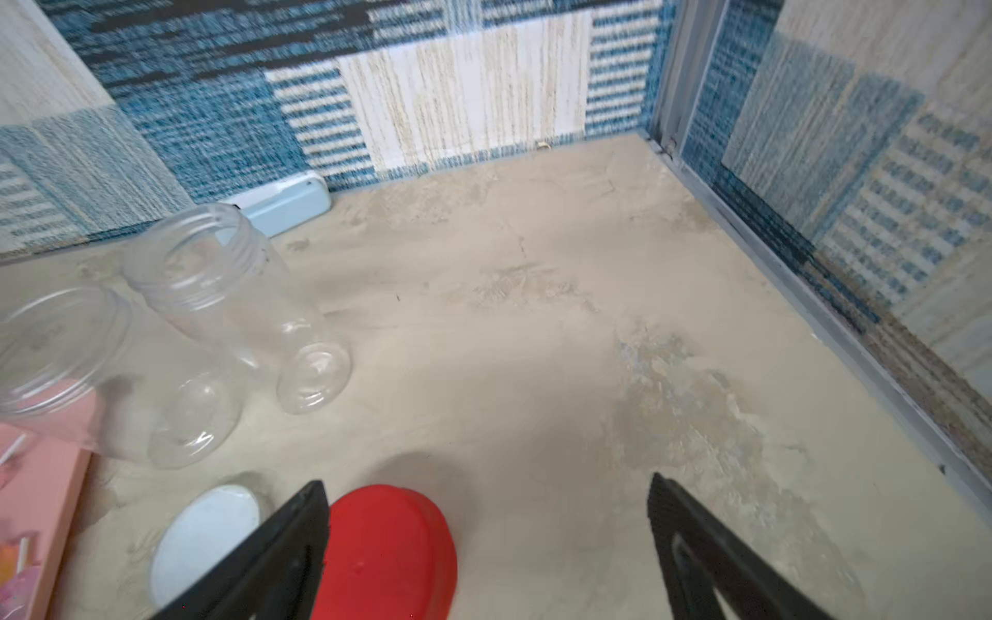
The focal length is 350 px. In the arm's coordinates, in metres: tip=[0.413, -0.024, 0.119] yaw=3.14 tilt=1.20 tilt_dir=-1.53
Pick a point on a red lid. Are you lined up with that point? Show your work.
Red lid: at (390, 564)
Spot straight below the gripper: (514, 567)
Gap right in the picture ≈ -0.053 m
Gap up in the picture ≈ -0.003 m
Picture right, in the arm's axes = (cos(yaw), sin(yaw)) = (cos(3.14), sin(3.14)) = (-1.000, 0.002)
Picture up, in the arm's axes = (-sin(yaw), cos(yaw)) = (-0.002, -1.000)
Move = gap right * picture right + gap up * picture up = -0.053 * (-1.000, 0.002) + (-0.003) * (-0.002, -1.000) = (0.053, 0.003) m
Target = tip + move = (0.413, -0.024) + (0.053, 0.003) = (0.466, -0.021) m
Length of the move = sqrt(0.053^2 + 0.003^2) = 0.053 m
Lined up (within 0.02 m)? 0.053 >= 0.02, so no
